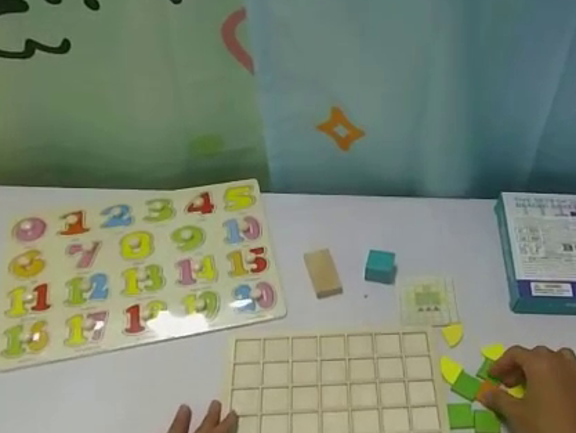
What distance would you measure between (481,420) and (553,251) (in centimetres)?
22.7

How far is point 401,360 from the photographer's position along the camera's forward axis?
714mm

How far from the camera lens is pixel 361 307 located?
755 millimetres

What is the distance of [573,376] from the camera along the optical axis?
0.619 metres

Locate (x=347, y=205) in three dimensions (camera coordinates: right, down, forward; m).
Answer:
(0.076, -0.015, 0.865)

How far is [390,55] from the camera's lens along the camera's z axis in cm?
70.1

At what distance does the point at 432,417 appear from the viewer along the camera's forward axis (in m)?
0.672

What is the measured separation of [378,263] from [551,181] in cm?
29.9

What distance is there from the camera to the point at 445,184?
89.3 cm

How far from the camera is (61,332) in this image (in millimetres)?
749

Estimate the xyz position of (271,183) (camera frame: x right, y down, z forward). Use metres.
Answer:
(-0.020, -0.048, 0.894)

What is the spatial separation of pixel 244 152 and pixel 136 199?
0.158m

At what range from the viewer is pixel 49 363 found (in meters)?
0.735

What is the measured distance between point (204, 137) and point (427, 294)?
365 mm

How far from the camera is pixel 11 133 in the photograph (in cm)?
88.4

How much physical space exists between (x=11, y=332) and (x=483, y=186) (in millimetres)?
589

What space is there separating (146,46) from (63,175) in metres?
0.287

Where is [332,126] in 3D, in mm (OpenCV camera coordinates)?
(53, -120, 805)
